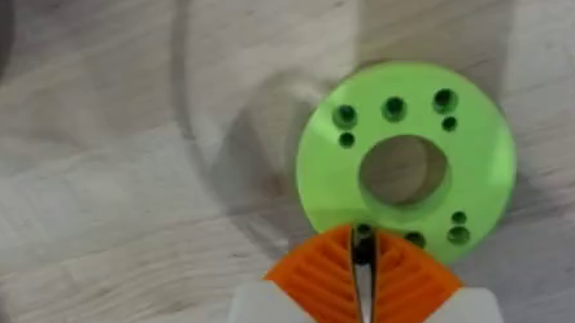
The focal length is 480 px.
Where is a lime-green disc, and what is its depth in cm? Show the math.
Position in the image: (404, 99)
Edge pixels: (304, 130), (513, 182)
Size in pixels = √((513 - 304)² + (182 - 130)²) = 215 px
True size ≈ 8.7 cm
Depth = focal length × true size / size in pixels = 480 × 8.7 / 215 = 19.4 cm
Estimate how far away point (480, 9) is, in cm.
18.6
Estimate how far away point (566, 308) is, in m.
0.238
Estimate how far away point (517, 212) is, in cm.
21.9
